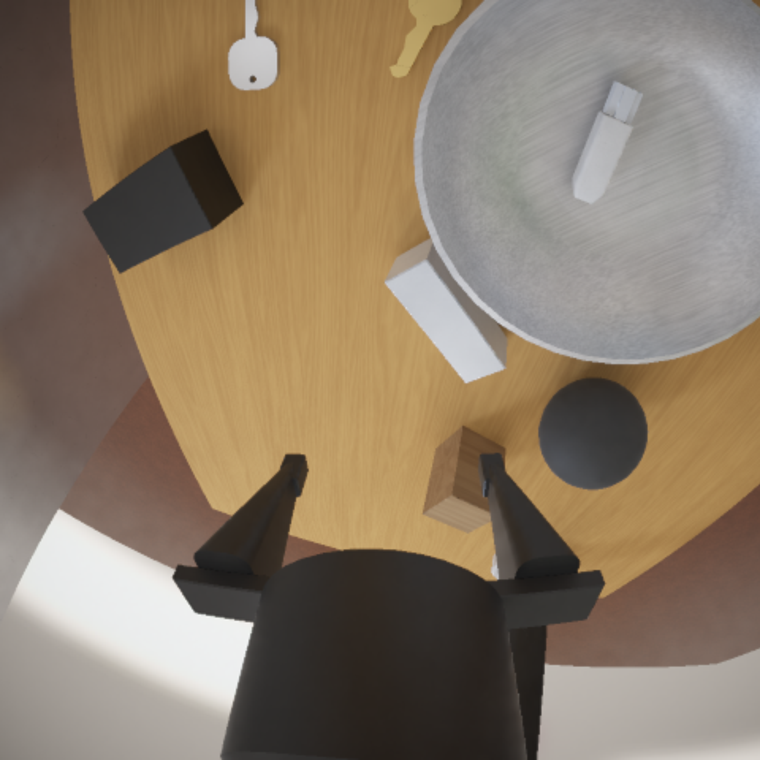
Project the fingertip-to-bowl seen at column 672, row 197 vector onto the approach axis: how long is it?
Approximately 5.5 cm
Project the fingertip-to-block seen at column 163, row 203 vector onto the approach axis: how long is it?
Approximately 7.6 cm
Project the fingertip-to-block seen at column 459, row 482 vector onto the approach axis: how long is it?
Approximately 8.3 cm
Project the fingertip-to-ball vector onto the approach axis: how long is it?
Approximately 4.4 cm
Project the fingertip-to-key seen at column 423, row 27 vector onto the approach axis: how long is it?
Approximately 6.0 cm
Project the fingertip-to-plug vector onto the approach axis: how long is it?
Approximately 4.5 cm
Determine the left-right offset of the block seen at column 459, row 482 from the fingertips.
3.8 cm right
